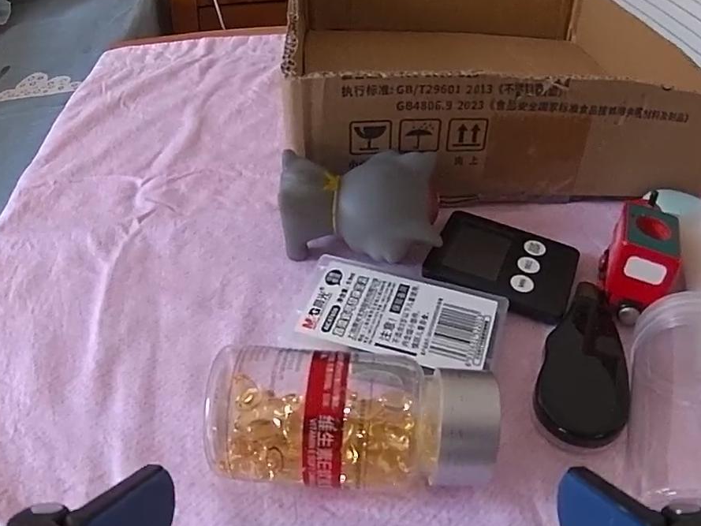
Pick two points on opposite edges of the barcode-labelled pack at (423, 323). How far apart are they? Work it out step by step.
Actual span ≈ 8.1 cm
Opposite edges: (306, 295), (493, 340)
Span in the image = √((493 - 306)² + (340 - 295)²) = 192 px
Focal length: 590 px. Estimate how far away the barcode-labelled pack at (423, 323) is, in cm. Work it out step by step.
Depth = focal length · actual span / span in the image = 590 · 8.1 / 192 = 24.9 cm
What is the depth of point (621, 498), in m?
0.111
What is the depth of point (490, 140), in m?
0.282
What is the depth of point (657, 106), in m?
0.271
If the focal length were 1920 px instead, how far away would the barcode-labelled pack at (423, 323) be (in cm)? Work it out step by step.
Depth = focal length · actual span / span in the image = 1920 · 8.1 / 192 = 81.0 cm
